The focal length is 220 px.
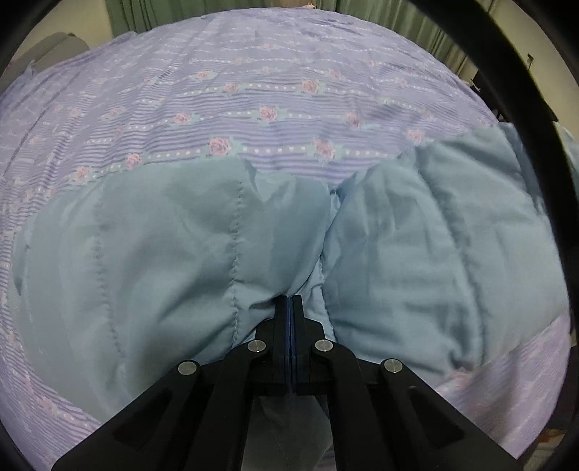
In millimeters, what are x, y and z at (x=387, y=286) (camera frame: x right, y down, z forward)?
(46, 18, 95)

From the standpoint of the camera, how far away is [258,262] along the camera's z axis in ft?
0.317

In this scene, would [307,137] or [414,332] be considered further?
[307,137]

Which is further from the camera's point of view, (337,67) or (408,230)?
(337,67)

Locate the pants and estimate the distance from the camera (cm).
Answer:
(163,246), 8.1 cm

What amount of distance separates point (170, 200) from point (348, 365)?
0.094 meters

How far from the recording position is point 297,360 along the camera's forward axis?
0.236ft

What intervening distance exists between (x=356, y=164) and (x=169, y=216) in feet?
0.501

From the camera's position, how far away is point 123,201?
8.0 cm

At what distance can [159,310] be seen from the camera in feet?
0.249

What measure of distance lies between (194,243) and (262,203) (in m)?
0.035

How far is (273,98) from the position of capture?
0.197 meters

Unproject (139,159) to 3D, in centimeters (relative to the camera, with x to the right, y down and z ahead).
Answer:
(-13.7, -8.0, 16.2)

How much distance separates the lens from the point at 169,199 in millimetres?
84

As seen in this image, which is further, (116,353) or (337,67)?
(337,67)

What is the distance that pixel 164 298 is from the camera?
0.077 metres

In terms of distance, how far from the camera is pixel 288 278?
109mm

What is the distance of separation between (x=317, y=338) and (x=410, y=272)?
5.2 cm
